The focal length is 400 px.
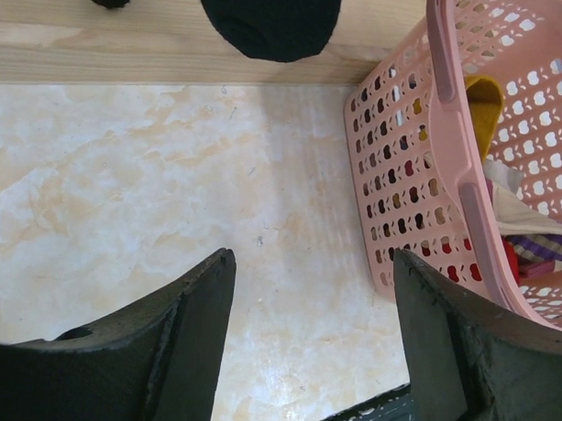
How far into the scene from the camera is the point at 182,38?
0.31m

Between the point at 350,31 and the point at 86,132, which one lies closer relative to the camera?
the point at 86,132

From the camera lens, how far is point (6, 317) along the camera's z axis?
276 millimetres

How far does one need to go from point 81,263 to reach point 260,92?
0.22m

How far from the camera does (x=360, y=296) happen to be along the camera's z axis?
0.39 metres

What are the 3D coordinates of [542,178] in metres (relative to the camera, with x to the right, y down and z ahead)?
(0.265, -0.033, 0.379)

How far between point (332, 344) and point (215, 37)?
0.28 m

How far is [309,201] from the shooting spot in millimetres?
386

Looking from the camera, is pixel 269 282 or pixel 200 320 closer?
pixel 200 320

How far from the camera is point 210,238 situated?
1.118ft

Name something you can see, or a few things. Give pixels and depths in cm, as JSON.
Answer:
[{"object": "basket", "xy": [446, 71], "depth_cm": 25.8}, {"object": "bench", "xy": [129, 52], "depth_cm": 29.8}]

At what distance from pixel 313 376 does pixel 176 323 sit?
29.4cm

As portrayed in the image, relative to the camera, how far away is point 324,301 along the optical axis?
0.37 meters

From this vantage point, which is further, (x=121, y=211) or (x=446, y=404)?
(x=121, y=211)

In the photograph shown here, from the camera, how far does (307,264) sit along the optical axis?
371 mm

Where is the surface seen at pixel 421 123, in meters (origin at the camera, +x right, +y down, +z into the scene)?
(0.109, -0.068, 0.298)

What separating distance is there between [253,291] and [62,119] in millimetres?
202

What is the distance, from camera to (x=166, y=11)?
0.36 m
